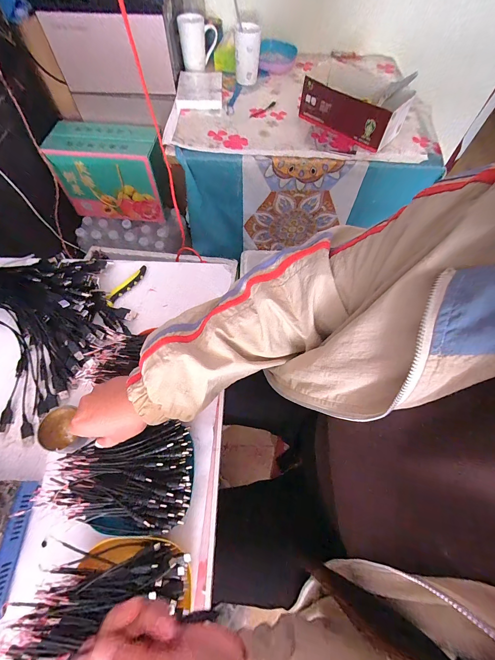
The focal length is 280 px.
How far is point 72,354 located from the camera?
0.457 metres

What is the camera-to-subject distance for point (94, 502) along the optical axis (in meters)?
0.343

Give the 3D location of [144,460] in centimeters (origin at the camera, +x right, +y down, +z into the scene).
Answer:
(-13.4, 16.9, 36.5)

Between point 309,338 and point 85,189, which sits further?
point 85,189

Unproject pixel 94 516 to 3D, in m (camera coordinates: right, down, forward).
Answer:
(-0.186, 0.226, 0.342)

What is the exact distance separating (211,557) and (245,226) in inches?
32.06

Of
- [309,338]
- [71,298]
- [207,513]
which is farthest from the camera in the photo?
[71,298]

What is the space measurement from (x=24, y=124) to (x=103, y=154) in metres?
0.201

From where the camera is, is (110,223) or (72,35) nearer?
(72,35)

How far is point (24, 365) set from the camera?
467mm

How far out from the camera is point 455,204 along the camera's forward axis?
0.670 ft

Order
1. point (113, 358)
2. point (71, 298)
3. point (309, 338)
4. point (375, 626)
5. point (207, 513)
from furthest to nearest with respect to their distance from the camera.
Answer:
point (71, 298)
point (113, 358)
point (207, 513)
point (309, 338)
point (375, 626)

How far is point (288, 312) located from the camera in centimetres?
32.3

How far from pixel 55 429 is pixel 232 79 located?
1027mm

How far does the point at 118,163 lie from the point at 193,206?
0.249m

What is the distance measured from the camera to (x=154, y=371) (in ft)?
0.994

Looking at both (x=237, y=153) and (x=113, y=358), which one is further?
(x=237, y=153)

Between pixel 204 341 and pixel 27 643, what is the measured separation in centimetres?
34.9

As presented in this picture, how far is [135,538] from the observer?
346 mm

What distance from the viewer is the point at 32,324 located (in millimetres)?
478

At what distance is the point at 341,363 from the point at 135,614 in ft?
0.830

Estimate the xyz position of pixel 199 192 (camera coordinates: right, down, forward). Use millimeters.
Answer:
(-135, -384, 789)

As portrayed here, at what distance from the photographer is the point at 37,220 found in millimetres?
826
